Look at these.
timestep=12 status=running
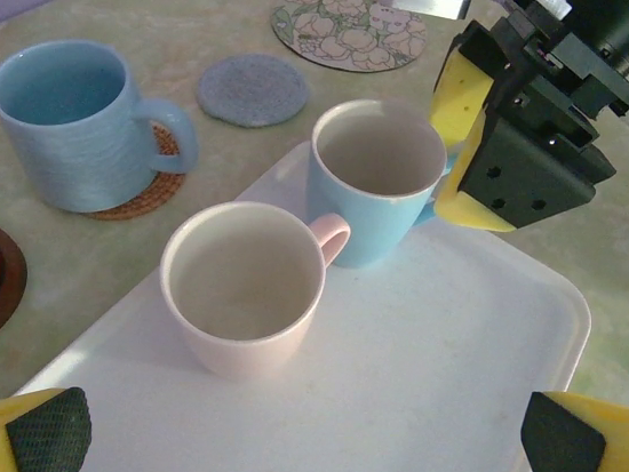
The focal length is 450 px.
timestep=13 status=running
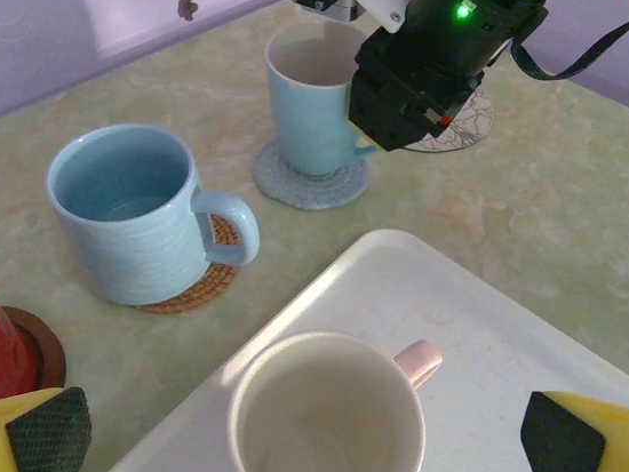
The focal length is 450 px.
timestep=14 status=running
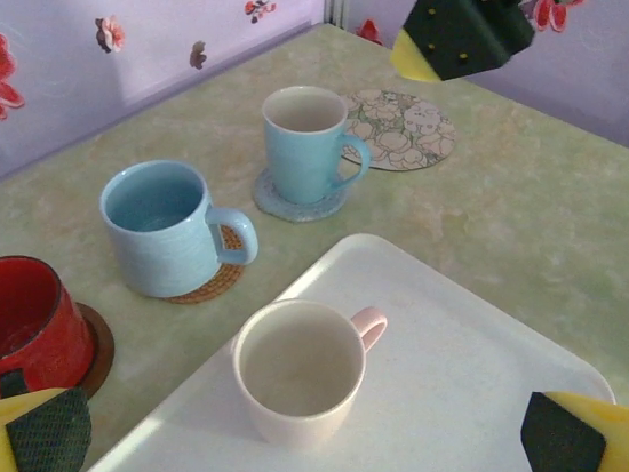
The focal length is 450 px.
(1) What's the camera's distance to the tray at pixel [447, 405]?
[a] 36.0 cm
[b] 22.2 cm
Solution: [a] 36.0 cm
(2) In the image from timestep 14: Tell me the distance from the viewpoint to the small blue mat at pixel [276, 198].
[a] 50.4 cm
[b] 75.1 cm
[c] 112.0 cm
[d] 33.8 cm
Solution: [a] 50.4 cm
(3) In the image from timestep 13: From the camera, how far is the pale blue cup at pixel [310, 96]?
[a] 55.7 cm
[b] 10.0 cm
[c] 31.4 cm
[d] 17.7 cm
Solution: [c] 31.4 cm
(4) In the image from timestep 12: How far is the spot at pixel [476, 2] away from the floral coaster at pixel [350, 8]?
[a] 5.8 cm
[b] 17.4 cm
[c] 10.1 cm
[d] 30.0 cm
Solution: [b] 17.4 cm
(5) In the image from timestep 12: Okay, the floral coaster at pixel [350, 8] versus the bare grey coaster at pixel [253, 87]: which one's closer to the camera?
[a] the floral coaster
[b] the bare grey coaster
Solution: [b] the bare grey coaster
